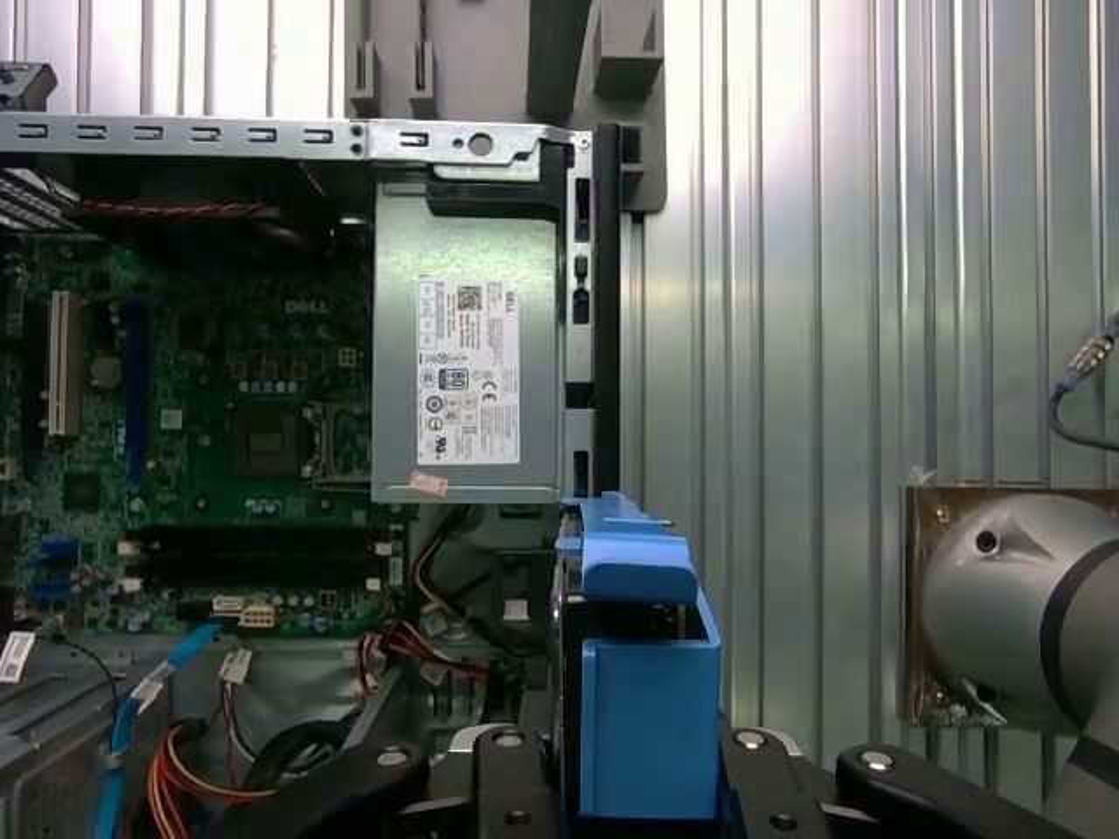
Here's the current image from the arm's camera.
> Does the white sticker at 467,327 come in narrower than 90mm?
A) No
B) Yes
B) Yes
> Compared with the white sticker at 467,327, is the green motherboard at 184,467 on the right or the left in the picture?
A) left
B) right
A) left
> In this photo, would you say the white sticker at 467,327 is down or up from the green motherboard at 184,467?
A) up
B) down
A) up
